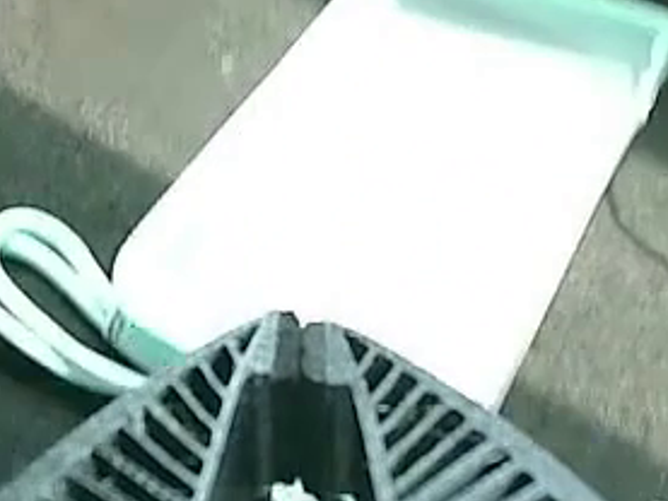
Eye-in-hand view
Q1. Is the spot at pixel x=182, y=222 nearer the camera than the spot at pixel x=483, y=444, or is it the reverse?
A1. Checking the spot at pixel x=182, y=222 against the spot at pixel x=483, y=444, the one with less depth is the spot at pixel x=483, y=444.

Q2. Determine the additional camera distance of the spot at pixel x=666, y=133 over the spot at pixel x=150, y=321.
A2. Seen from the camera, the spot at pixel x=666, y=133 lies further off than the spot at pixel x=150, y=321 by about 63 millimeters.

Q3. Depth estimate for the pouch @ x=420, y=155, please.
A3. The range from the camera to the pouch @ x=420, y=155 is 405 millimeters.

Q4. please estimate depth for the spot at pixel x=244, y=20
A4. The depth at the spot at pixel x=244, y=20 is 440 millimeters.

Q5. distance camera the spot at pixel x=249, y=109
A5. In camera coordinates, the spot at pixel x=249, y=109 has a depth of 412 millimeters.

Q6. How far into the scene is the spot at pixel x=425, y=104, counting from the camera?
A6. The depth at the spot at pixel x=425, y=104 is 420 millimeters.

